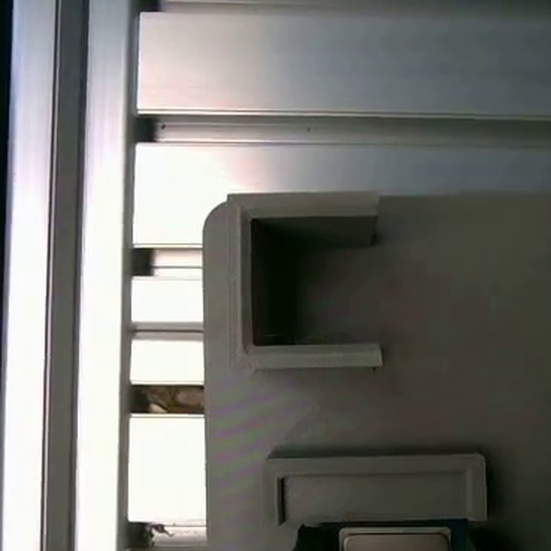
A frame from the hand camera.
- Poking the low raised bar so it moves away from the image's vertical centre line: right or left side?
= left
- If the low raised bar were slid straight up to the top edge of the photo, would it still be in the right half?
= yes
